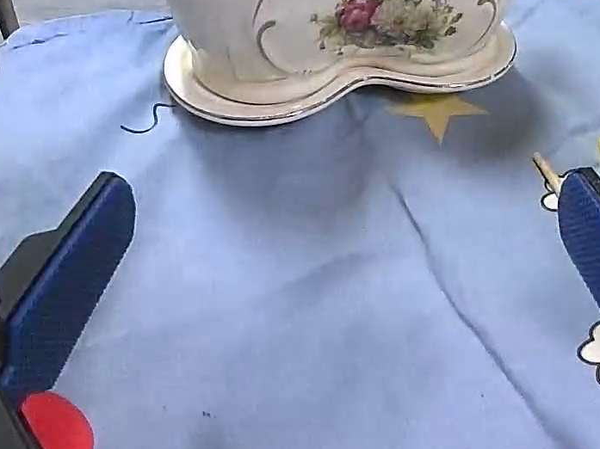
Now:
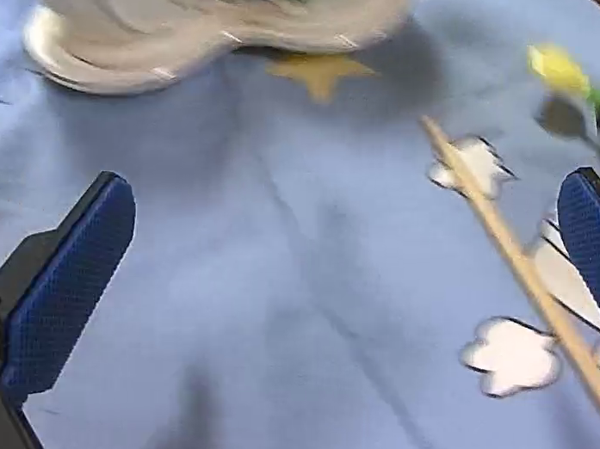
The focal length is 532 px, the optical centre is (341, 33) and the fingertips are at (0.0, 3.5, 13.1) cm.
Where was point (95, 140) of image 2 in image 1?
[234, 170]
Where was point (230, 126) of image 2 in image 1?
[363, 158]
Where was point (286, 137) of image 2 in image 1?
[413, 168]
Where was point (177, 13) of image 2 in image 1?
[321, 56]
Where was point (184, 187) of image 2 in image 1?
[325, 211]
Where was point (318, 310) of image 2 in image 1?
[453, 318]
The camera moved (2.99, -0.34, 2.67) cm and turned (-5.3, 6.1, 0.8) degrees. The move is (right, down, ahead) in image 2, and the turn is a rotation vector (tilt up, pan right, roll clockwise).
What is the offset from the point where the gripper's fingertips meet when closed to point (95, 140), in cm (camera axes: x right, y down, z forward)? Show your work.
Same point in image 1: (234, 170)
Lens distortion: too large to triangulate
Depth ≈ 19.5 cm
Right of the camera ≈ -9.9 cm
Down from the camera ≈ 4.3 cm
From the fingertips = (right, down, depth) − fingertips = (-9.9, 4.3, 19.5) − (0.0, 3.5, 13.1) = (-9.9, 0.8, 6.4) cm
Between the fingers? no
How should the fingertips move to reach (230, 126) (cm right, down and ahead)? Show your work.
Same point in image 1: (363, 158)
Lens distortion: small
Without the rotation = (363, 158) rotated by (5.3, -6.1, -0.8) degrees = (308, 107)
Parallax in x = 308 − 230 = 78 px
Pixels from centre = 308 − 341 = -33 px
Depth = (focal length × move right − pixels from centre × move ahead) ÷ parallax = (532 × 2.99 − (-33) × 2.67) ÷ 78 = (1590.68 − (-88.11)) ÷ 78 = 1678.79 ÷ 78 = 21.5 cm
Right of the camera = (x − centre x) × depth ÷ focal length = (230 − 341) × 21.5 ÷ 532 = -4.5 cm
Down from the camera = (y − centre y) × depth ÷ focal length = (126 − 33) × 21.5 ÷ 532 = 3.8 cm
From the fingertips = (right, down, depth) − fingertips = (-4.5, 3.8, 21.5) − (0.0, 3.5, 13.1) = (-4.5, 0.3, 8.4) cm
Between the fingers? no
